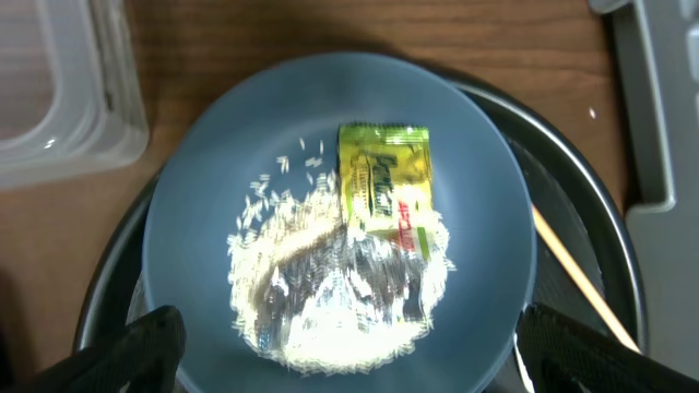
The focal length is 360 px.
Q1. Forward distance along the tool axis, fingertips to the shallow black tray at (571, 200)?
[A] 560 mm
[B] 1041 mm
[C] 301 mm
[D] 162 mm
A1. [D]

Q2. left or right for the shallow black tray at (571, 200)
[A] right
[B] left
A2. [A]

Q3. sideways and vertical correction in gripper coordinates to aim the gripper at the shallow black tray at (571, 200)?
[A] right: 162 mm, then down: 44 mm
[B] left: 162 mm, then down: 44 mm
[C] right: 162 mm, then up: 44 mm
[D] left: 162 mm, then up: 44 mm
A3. [A]

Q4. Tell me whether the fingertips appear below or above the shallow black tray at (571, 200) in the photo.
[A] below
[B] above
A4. [A]

